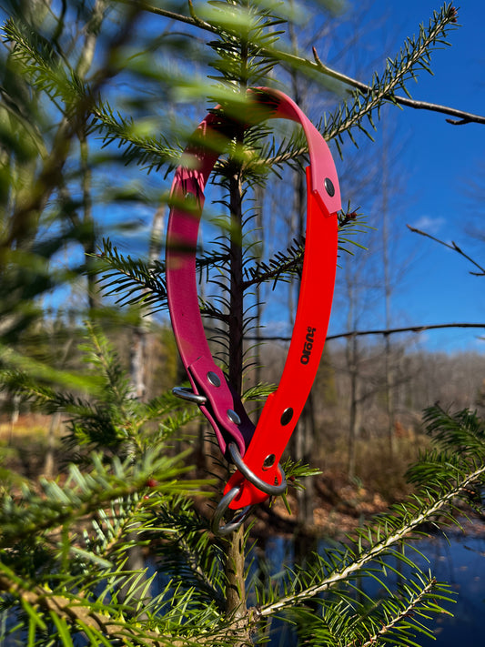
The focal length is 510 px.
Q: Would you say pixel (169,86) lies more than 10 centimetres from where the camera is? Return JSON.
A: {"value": true}
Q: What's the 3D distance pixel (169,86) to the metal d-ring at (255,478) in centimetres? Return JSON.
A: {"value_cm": 18.1}
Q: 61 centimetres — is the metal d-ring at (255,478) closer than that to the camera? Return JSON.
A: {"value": true}
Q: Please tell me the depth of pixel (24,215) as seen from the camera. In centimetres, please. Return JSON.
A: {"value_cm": 17.8}
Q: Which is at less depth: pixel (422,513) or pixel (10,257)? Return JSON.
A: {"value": "pixel (10,257)"}
